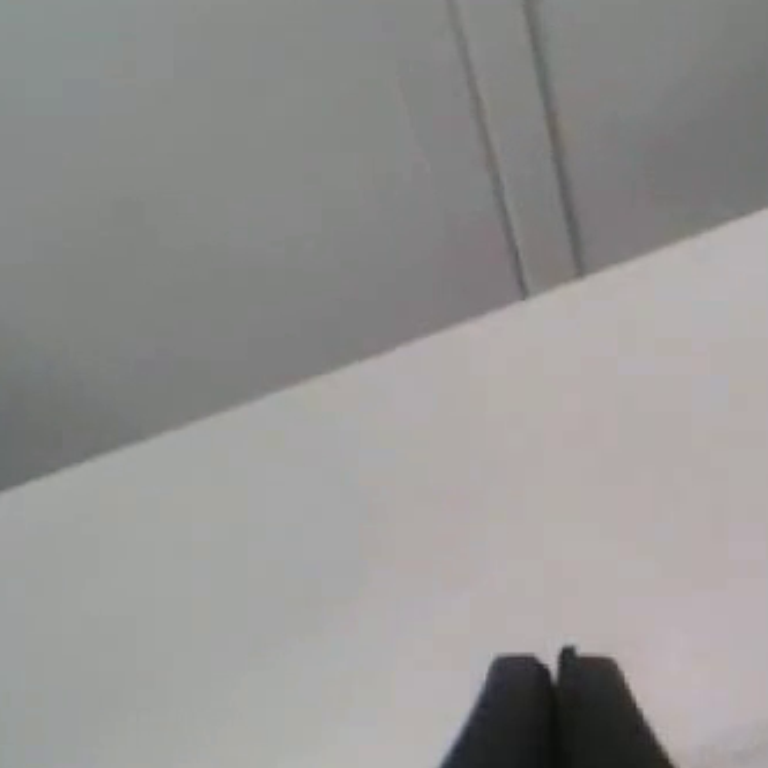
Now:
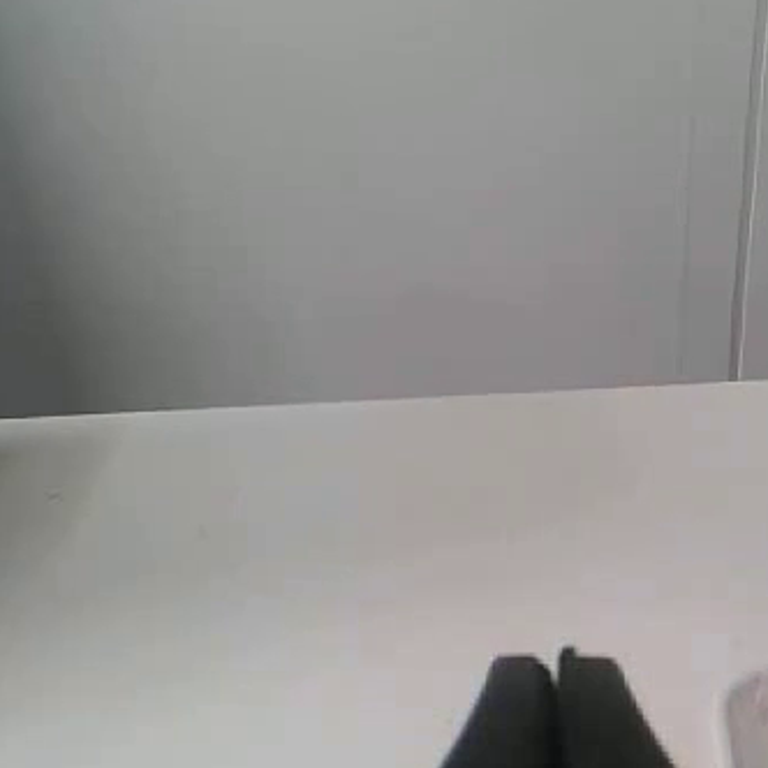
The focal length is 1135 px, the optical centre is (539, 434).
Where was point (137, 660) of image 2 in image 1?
out of view
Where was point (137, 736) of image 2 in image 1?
out of view
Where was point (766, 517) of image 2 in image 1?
[588, 518]
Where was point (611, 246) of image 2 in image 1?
[327, 87]
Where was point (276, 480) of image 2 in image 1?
[15, 630]
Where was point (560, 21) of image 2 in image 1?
out of view
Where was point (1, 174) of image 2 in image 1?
out of view
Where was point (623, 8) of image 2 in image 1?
out of view
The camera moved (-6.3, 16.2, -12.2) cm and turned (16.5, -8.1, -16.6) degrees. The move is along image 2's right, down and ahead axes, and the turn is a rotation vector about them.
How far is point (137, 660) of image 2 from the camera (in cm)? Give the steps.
Same point in image 1: out of view, so can't triangulate
Depth ≈ 53.4 cm
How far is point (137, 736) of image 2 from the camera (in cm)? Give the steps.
Same point in image 1: out of view, so can't triangulate
Depth ≈ 48.9 cm
